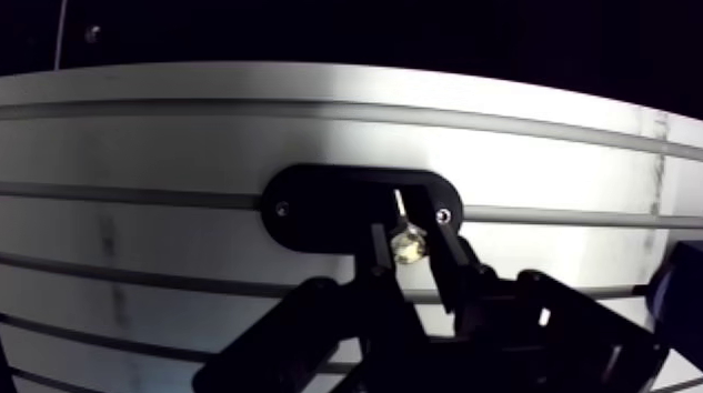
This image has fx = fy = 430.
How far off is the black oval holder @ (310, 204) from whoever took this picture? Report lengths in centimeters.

approximately 21.2 centimeters

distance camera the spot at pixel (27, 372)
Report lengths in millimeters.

approximately 240 millimeters

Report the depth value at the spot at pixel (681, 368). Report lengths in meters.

approximately 0.265 meters

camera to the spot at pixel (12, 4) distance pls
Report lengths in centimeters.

approximately 19.1 centimeters

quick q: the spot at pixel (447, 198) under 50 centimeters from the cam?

yes

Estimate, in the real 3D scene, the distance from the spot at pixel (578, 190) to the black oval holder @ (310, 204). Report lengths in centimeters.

approximately 15.6 centimeters

